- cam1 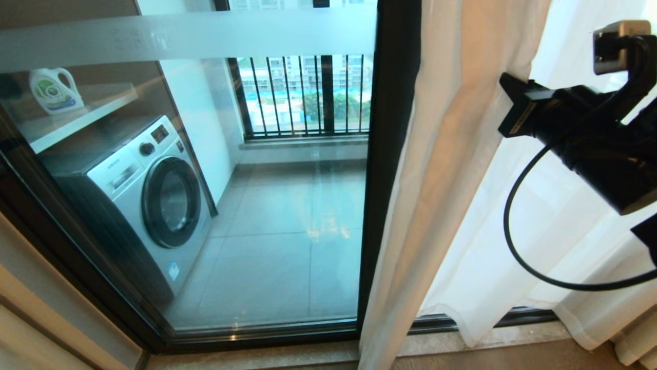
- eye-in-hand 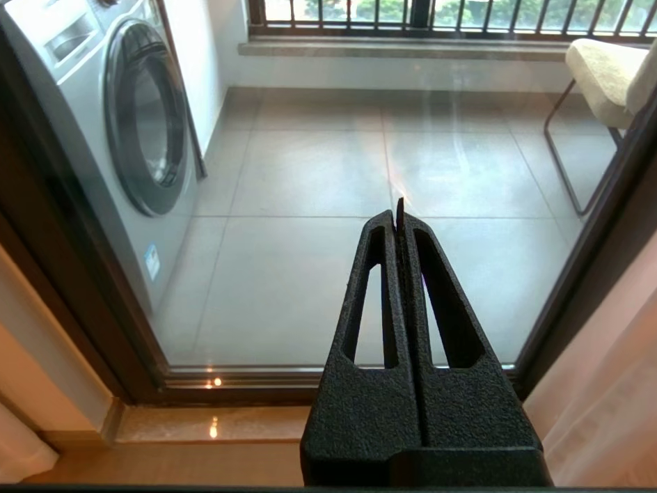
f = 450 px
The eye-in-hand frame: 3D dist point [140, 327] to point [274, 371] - 0.322 m
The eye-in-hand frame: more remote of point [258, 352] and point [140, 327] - point [258, 352]
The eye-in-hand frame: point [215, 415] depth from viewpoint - 1.119 m
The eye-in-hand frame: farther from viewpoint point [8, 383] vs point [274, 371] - point [274, 371]
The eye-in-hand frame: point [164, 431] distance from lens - 1.096 m
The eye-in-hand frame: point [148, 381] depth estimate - 1.004 m
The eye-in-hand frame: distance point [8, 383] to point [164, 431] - 0.372 m
